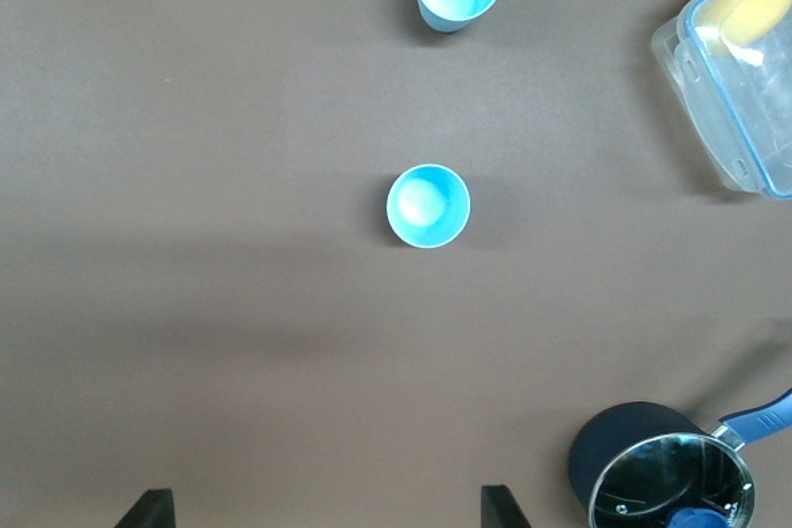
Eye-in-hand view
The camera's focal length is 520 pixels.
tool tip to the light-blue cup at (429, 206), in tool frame right: 8.3 centimeters / up: 11.6 centimeters / forward: 40.2 centimeters
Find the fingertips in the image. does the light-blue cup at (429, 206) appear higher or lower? higher
